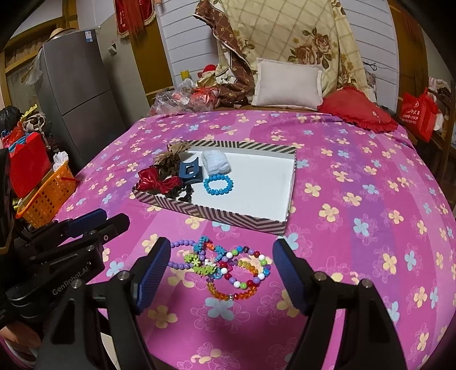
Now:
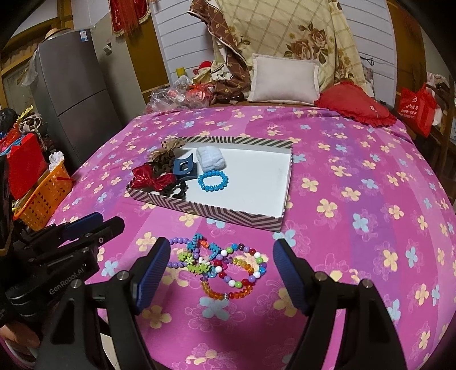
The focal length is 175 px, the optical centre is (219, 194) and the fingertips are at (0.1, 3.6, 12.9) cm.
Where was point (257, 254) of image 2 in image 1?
[261, 257]
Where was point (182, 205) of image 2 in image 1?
[188, 208]
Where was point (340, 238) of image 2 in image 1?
[340, 241]
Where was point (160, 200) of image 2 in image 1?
[166, 202]
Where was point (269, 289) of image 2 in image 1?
[273, 290]
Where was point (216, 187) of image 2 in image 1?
[221, 191]
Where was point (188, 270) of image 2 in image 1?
[194, 272]
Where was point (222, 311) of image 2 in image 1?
[227, 311]
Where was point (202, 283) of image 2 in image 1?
[208, 284]
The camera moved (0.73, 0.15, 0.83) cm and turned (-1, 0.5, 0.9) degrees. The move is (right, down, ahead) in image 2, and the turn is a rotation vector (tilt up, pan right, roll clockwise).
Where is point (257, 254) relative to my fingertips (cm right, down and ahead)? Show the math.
In image 1: (261, 257)
Lens distortion: small
Without the rotation = (261, 257) rotated by (1, -0.5, -0.9) degrees = (260, 253)
Shift in x = 260 - 257 = 3 px, too small to triangulate
Depth ≈ 22.7 cm
Right of the camera ≈ 5.2 cm
Down from the camera ≈ 8.2 cm
From the fingertips = (right, down, depth) - fingertips = (5.2, 8.2, 22.7) - (0.1, 3.6, 12.9) = (5.1, 4.6, 9.8) cm
Between the fingers? no
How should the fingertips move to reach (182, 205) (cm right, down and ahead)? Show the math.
In image 1: (188, 208)
Lens distortion: small
Without the rotation = (188, 208) rotated by (1, -0.5, -0.9) degrees = (187, 205)
Shift in x = 187 - 182 = 5 px, too small to triangulate
Depth ≈ 30.0 cm
Right of the camera ≈ -6.5 cm
Down from the camera ≈ 1.9 cm
From the fingertips = (right, down, depth) - fingertips = (-6.5, 1.9, 30.0) - (0.1, 3.6, 12.9) = (-6.6, -1.7, 17.1) cm
Between the fingers? no
